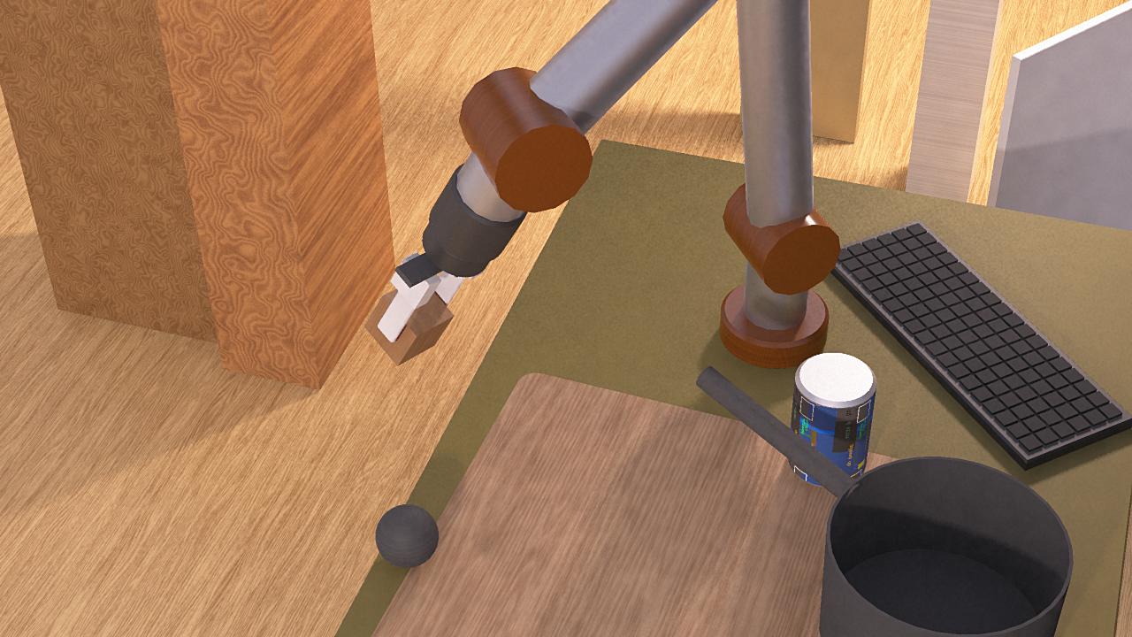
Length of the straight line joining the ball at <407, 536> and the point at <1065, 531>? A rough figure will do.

0.6 m.

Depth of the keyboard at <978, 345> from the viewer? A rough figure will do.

1.8 m.

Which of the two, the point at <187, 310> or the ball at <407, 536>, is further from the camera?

The point at <187, 310>.

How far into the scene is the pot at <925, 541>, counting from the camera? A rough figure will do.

1.6 m.

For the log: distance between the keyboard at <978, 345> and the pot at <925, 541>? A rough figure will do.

0.3 m.

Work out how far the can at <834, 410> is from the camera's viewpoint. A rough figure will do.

1.6 m.

